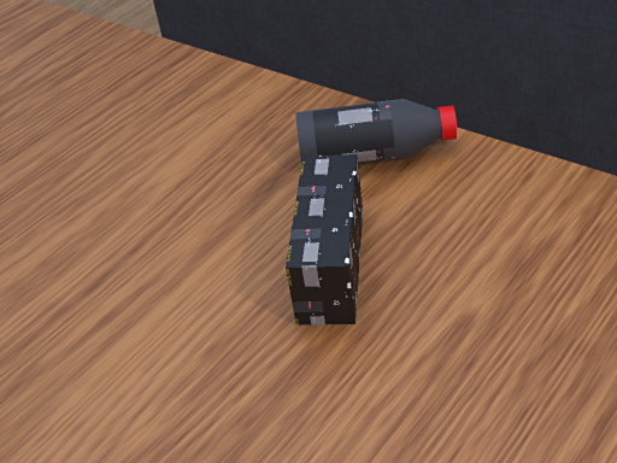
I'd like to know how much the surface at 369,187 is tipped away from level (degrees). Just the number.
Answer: 0
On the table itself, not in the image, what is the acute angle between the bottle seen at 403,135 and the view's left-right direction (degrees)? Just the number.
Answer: 3
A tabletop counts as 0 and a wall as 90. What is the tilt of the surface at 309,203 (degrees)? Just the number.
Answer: 0
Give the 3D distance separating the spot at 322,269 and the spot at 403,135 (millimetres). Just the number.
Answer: 200
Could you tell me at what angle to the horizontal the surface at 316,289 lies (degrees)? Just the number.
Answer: 90
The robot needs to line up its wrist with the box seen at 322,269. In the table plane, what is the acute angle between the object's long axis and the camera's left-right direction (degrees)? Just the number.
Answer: 85
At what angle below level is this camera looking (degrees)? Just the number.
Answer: 40
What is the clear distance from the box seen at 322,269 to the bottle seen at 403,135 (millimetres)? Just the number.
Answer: 45
